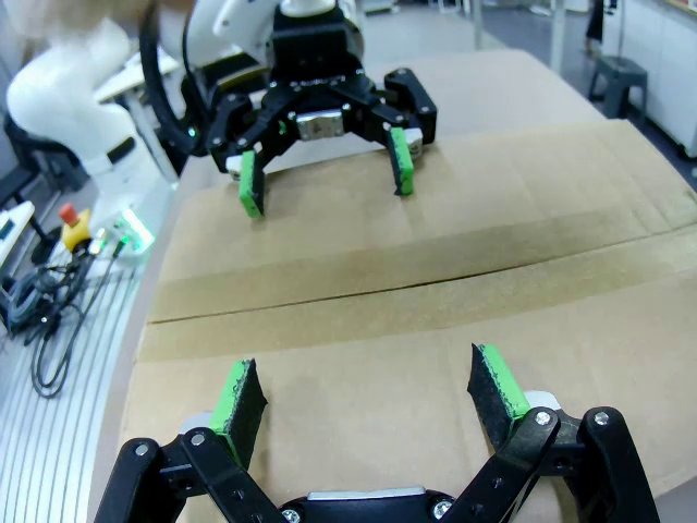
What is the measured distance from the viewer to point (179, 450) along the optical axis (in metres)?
0.091

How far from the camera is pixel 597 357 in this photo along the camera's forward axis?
0.130 meters

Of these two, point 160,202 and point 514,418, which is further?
point 160,202

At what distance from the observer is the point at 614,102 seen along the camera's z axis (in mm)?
1547

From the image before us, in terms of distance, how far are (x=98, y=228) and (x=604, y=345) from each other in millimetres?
630

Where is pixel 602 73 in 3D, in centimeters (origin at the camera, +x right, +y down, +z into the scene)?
(126.9, -99.3, 155.4)

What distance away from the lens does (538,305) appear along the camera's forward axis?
15.4 cm

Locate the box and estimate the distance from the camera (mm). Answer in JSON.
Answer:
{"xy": [381, 328], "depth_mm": 164}

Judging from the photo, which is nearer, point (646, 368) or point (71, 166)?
point (646, 368)

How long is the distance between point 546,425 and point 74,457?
0.510 meters

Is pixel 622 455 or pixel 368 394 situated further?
pixel 368 394

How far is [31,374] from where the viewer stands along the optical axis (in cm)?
45.2

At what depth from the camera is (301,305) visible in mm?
181

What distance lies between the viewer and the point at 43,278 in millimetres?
515

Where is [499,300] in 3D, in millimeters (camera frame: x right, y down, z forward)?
(62, 14, 161)

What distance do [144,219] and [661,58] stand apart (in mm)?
2260

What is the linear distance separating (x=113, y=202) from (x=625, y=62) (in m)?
2.259

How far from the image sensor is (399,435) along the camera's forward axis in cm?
13.0
